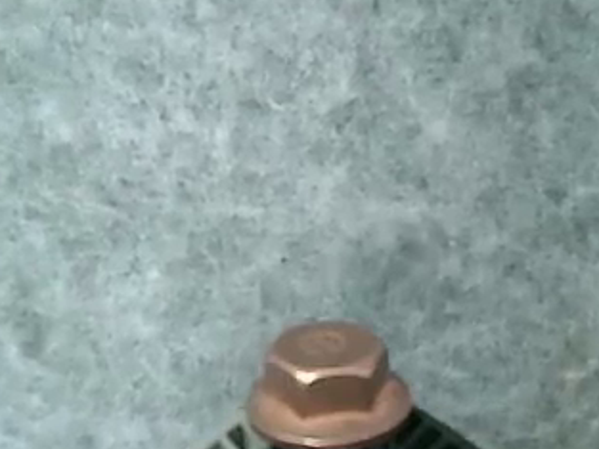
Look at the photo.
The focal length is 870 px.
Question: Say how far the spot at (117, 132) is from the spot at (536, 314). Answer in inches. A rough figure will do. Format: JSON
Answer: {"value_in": 3}

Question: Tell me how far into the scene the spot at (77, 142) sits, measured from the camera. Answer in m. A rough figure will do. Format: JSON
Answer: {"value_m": 0.15}

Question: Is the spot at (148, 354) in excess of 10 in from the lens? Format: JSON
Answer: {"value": false}

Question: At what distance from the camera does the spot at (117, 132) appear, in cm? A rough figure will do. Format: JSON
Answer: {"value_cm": 15}

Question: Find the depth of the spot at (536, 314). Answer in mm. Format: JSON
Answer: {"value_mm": 157}

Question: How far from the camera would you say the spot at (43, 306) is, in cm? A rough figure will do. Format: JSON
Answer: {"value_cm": 14}

